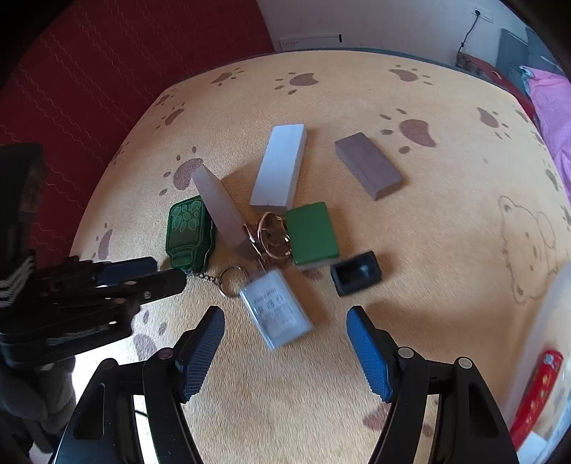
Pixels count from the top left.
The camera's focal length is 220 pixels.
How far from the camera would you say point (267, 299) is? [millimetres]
129
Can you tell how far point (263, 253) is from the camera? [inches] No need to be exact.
6
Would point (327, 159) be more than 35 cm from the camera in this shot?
No.
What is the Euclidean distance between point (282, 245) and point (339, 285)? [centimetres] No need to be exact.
5
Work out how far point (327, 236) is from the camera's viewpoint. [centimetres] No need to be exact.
14
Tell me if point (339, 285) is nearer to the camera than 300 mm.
Yes.
